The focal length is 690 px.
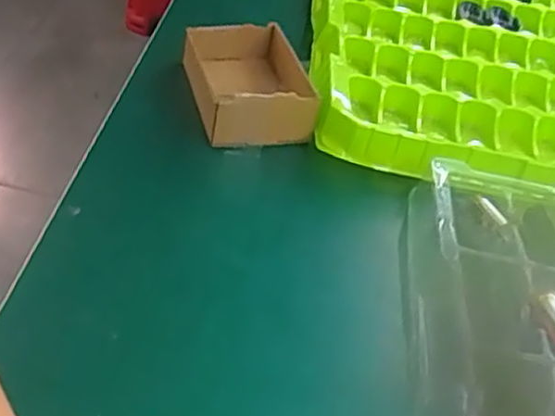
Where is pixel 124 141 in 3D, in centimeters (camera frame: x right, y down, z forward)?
(-11.3, -4.9, 49.9)

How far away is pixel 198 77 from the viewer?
52.3cm

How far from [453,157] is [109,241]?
0.801 feet

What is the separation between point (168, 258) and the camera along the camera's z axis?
0.422m

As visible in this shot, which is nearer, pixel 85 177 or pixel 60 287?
pixel 60 287

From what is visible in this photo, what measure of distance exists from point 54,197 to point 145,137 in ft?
3.343

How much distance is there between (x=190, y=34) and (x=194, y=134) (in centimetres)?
9.4

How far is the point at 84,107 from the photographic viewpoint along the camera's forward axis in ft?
5.763

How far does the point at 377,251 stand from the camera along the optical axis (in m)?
0.461

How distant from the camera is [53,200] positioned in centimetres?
145.7

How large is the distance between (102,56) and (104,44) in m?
0.063

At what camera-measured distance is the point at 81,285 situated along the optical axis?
40.3cm

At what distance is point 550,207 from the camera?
48.2 cm

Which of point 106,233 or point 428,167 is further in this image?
point 428,167

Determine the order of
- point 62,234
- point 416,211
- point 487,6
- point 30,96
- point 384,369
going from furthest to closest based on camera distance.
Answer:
point 30,96, point 487,6, point 416,211, point 62,234, point 384,369

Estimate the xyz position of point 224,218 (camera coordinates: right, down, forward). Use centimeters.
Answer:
(-3.6, 0.7, 46.4)

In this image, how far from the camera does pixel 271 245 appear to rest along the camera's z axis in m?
0.450

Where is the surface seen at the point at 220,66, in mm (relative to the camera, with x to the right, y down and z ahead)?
(-51, -126, 603)

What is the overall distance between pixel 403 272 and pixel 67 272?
0.687 ft

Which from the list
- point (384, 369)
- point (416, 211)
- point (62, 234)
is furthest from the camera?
point (416, 211)

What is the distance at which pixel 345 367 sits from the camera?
1.272 ft

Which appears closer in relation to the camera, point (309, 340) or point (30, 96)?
point (309, 340)

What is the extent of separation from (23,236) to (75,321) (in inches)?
42.78
